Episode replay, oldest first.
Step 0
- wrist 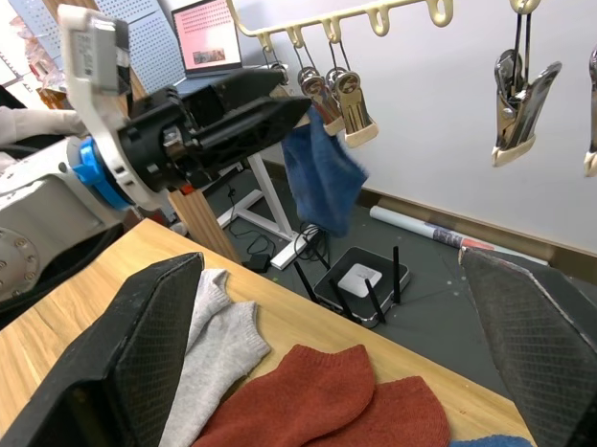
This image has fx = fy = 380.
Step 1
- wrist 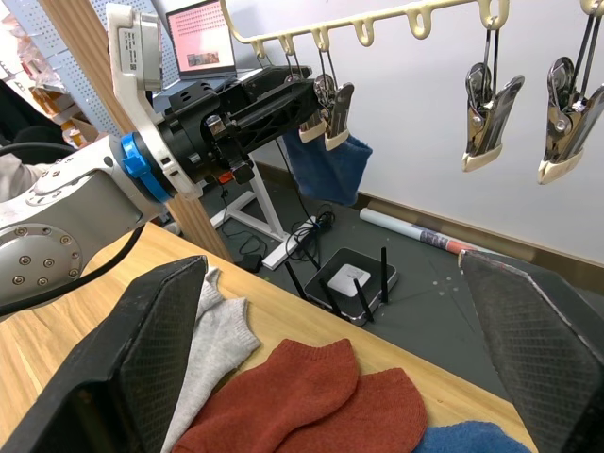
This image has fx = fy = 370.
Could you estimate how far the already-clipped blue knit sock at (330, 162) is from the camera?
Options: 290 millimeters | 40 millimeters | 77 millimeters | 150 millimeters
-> 290 millimeters
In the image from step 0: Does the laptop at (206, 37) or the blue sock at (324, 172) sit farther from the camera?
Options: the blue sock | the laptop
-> the laptop
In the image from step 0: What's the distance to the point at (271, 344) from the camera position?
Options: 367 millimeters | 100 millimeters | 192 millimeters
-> 367 millimeters
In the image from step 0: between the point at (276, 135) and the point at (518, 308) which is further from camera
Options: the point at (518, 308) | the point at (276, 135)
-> the point at (276, 135)
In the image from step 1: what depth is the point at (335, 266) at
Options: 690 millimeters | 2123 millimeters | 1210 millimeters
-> 1210 millimeters
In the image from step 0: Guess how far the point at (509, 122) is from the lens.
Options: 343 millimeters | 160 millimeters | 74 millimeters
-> 160 millimeters
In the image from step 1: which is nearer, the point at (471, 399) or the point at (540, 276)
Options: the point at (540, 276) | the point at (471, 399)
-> the point at (540, 276)
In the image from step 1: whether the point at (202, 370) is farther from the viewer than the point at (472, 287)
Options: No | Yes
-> Yes
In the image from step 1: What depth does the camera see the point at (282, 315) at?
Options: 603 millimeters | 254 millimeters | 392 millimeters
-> 392 millimeters
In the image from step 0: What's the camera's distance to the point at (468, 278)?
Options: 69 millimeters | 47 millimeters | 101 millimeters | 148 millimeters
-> 101 millimeters
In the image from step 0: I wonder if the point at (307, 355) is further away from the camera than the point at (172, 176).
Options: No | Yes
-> Yes
